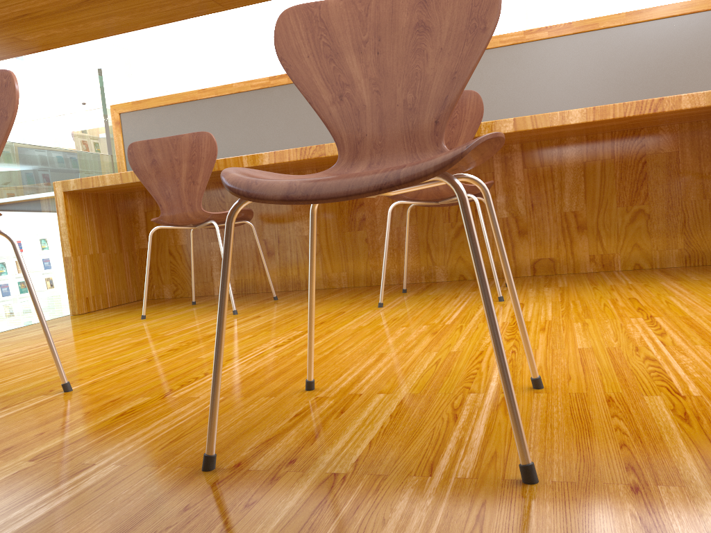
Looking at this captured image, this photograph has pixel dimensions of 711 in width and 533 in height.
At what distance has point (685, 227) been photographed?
2409 mm

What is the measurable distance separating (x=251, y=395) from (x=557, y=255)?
1778 mm

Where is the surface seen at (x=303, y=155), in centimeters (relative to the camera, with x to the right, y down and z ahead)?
(-20, -43, 238)

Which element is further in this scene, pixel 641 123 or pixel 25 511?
pixel 641 123

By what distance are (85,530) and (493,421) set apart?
1.77 ft

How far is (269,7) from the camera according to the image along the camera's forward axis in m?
10.5

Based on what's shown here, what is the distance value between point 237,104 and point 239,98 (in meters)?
0.03

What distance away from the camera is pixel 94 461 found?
34.6 inches

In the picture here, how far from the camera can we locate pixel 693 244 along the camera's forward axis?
2.41m

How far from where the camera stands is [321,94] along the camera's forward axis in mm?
1055

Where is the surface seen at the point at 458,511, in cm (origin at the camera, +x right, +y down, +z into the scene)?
(11, 25, 63)

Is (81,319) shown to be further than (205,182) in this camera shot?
Yes

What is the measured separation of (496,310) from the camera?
6.00 ft

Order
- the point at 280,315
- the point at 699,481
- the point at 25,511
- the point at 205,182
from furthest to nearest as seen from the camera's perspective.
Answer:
the point at 205,182, the point at 280,315, the point at 25,511, the point at 699,481

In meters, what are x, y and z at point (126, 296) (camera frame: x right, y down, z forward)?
(-1.15, 0.15, 3.10)

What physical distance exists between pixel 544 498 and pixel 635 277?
1835mm

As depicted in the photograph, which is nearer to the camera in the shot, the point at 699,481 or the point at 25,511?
the point at 699,481

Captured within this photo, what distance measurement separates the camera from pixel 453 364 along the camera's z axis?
4.04 feet

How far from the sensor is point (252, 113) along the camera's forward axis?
2.97 metres

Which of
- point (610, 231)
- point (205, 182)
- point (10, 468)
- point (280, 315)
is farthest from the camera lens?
point (610, 231)

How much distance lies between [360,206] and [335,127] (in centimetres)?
176

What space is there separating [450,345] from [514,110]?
60.3 inches

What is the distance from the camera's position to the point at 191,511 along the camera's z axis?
688 millimetres
